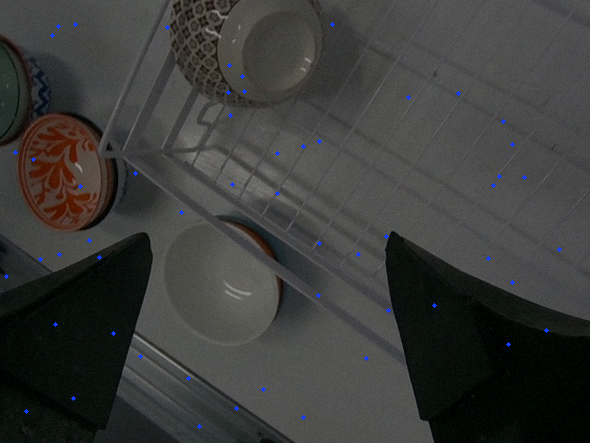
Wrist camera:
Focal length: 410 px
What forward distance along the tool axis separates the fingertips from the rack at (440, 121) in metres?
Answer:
0.184 m
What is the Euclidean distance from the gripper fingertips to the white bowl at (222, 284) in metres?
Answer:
0.278 m
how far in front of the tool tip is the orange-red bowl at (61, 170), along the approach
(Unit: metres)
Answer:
0.217 m
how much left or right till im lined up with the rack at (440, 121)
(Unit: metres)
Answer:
right 0.137 m
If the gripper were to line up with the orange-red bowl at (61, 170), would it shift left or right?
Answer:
left
